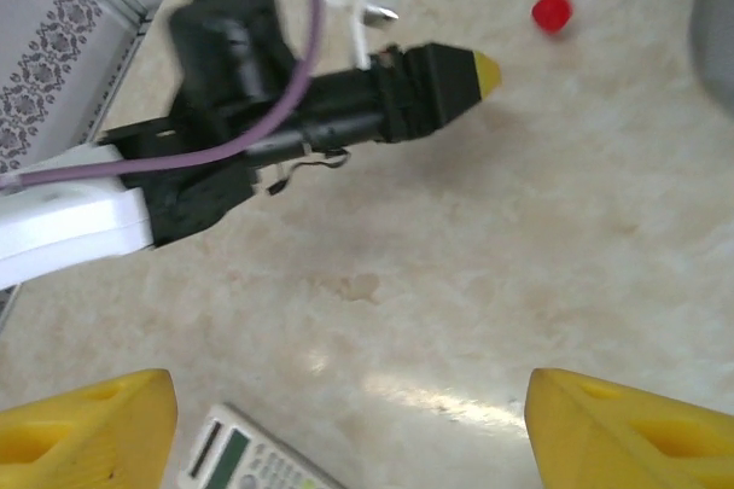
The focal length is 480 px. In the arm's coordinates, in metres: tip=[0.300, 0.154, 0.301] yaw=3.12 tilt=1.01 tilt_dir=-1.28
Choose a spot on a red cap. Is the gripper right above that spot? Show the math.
Red cap: at (553, 11)
Going straight down, the gripper lands at: (536, 437)
Error right in the image ≈ 0.081 m
Error up in the image ≈ 0.332 m
Image right, in the arm's axes = (cos(yaw), sin(yaw)) = (cos(3.12), sin(3.12)) = (-1.000, 0.022)
Image up, in the arm's axes = (-sin(yaw), cos(yaw)) = (-0.022, -1.000)
Move = error right × image right + error up × image up = 0.081 × (-1.000, 0.022) + 0.332 × (-0.022, -1.000) = (-0.088, -0.330) m
Target = tip + move = (0.300, 0.154) + (-0.088, -0.330) = (0.212, -0.176) m
Length of the move = √((-0.088)² + (-0.330)²) = 0.342 m
Lined up (within 0.02 m)? 0.342 ≥ 0.02, so no
